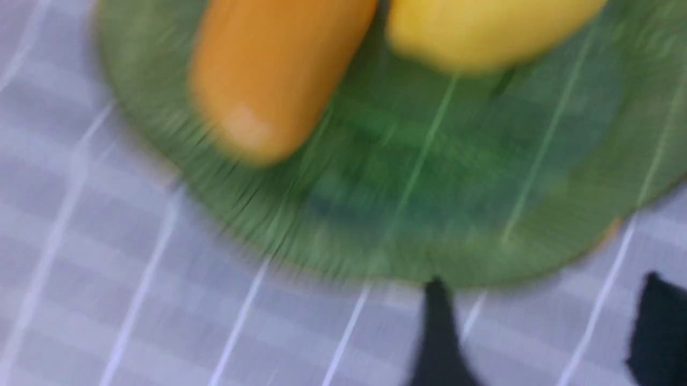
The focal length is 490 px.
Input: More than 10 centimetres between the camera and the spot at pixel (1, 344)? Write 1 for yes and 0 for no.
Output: 1
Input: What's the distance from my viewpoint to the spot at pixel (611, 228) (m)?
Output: It's 0.180 metres away.
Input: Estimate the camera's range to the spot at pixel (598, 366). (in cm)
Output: It's about 21.3 centimetres away.
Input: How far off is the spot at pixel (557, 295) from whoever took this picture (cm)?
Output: It's 21.5 centimetres away.
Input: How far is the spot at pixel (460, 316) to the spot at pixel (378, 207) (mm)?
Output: Roughly 61 millimetres.
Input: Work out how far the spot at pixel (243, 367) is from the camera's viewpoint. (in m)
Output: About 0.225 metres from the camera.
